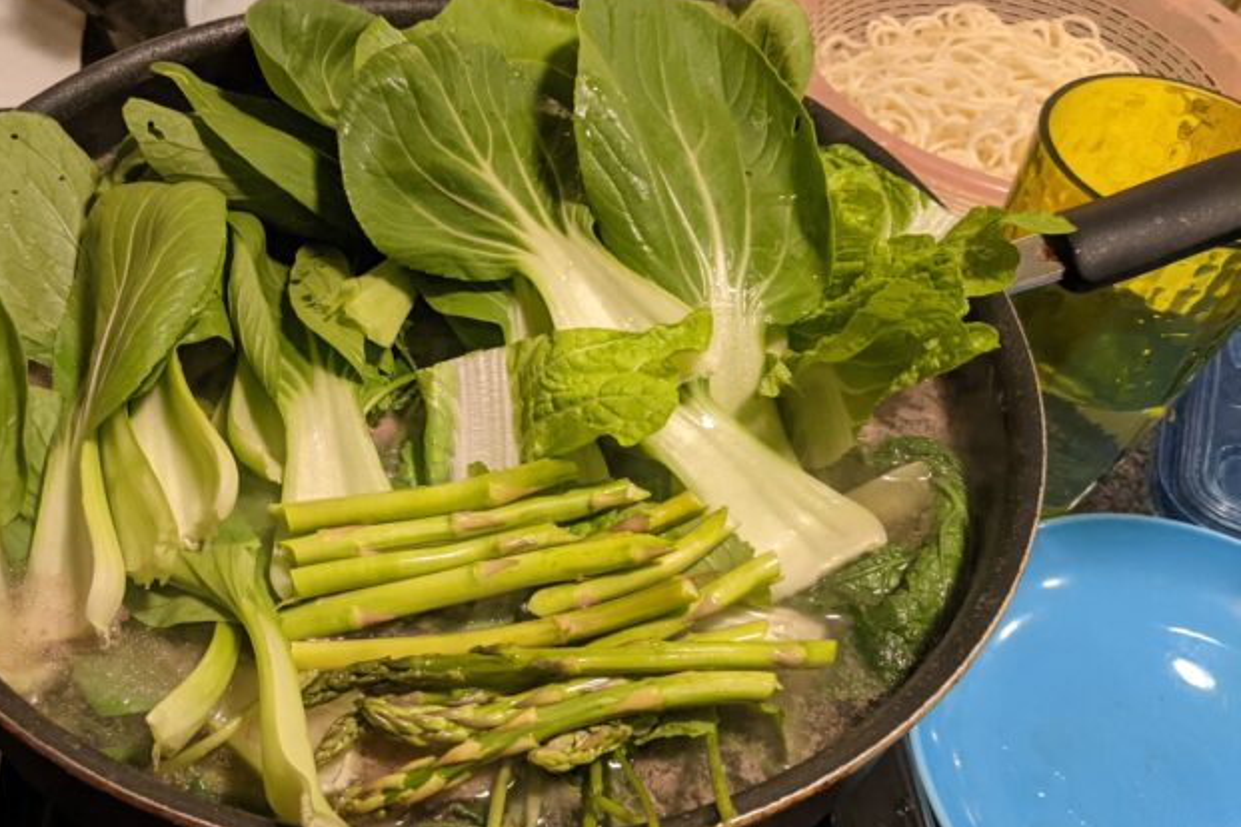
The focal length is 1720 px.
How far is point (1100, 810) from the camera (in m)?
0.51
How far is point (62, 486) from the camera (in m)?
0.47
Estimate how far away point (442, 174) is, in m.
0.49
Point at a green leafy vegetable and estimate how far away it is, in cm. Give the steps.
Pixel: (526, 218)
Opposite edges: (370, 62), (850, 554)
Size in the image = √((850 - 370)² + (554 - 62)²) = 687 px
True size ≈ 19.7 cm
Distance from the camera = focal length × true size / size in the image = 1720 × 19.7 / 687 = 49.3 cm
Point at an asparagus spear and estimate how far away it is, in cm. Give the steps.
Pixel: (600, 664)
Opposite edges: (356, 668), (832, 652)
Size in the image = √((832 - 356)² + (668 - 652)²) = 476 px
True size ≈ 12.2 cm
Distance from the camera = focal length × true size / size in the image = 1720 × 12.2 / 476 = 44.1 cm
